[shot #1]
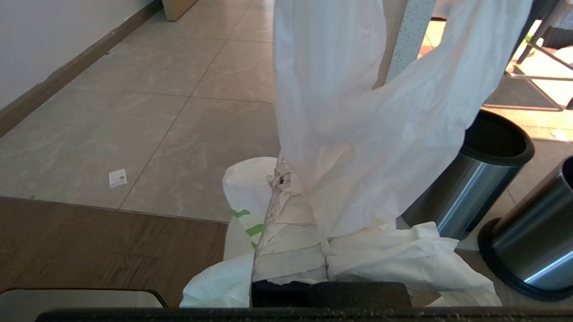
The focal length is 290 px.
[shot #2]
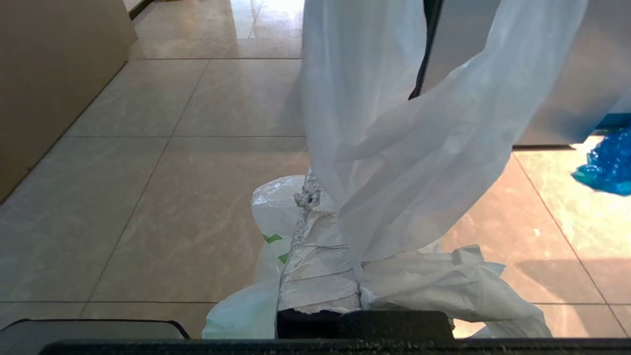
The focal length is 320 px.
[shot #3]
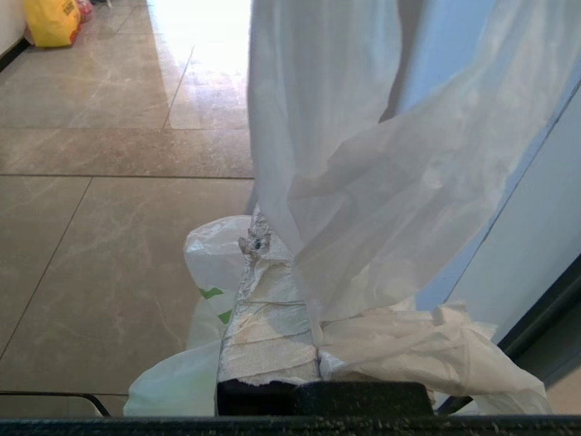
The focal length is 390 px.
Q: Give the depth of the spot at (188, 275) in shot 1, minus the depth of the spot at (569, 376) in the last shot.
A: 29.5 cm
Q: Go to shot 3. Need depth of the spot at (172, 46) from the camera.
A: Approximately 175.0 cm
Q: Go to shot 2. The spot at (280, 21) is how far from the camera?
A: Approximately 193.3 cm
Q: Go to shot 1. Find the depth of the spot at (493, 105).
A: Approximately 130.6 cm
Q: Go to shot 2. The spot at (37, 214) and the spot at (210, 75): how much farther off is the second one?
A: Approximately 54.8 cm
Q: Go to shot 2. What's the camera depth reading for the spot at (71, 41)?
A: Approximately 121.0 cm
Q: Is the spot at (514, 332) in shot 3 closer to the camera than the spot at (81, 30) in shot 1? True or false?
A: True
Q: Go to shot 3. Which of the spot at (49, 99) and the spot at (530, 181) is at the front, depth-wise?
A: The spot at (530, 181)
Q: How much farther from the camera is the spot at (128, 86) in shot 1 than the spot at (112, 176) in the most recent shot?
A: 22.8 cm
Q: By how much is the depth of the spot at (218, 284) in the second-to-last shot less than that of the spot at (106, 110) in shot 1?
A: 43.6 cm
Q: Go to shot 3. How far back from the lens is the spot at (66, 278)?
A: Approximately 86.3 cm
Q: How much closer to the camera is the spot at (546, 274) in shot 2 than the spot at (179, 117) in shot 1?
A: 39.2 cm
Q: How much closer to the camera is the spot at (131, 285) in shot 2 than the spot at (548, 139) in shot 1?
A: 38.0 cm
